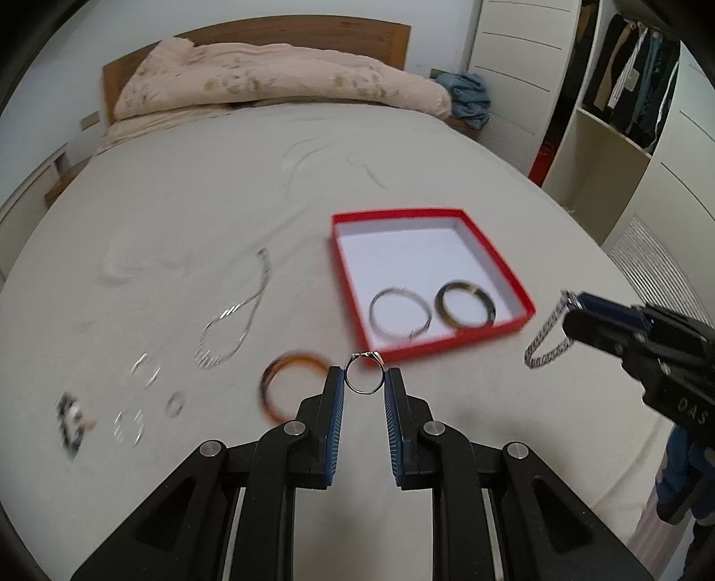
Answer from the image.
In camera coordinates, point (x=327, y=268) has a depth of 335 millimeters.
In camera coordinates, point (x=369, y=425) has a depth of 224 millimeters.
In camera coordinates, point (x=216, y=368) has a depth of 237 millimeters.
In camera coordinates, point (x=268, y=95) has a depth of 860 millimeters.
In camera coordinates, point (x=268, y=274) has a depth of 319 millimeters.
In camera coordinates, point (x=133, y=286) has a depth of 279 millimeters.
